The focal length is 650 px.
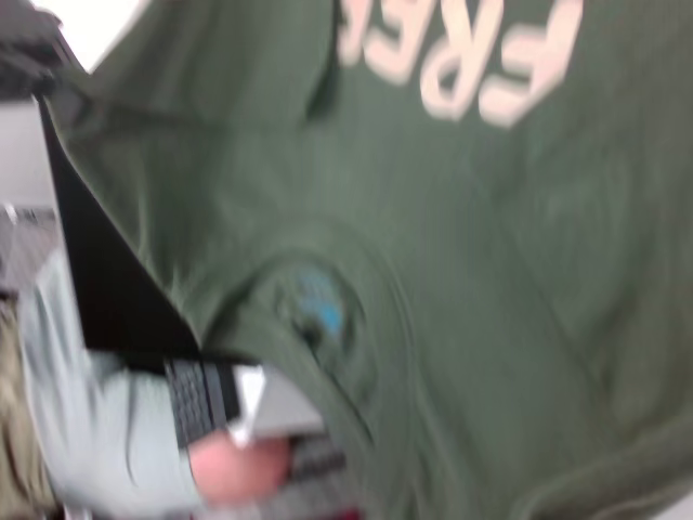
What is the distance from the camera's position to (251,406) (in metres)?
0.810

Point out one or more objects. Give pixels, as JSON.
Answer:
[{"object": "collar", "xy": [313, 315]}]
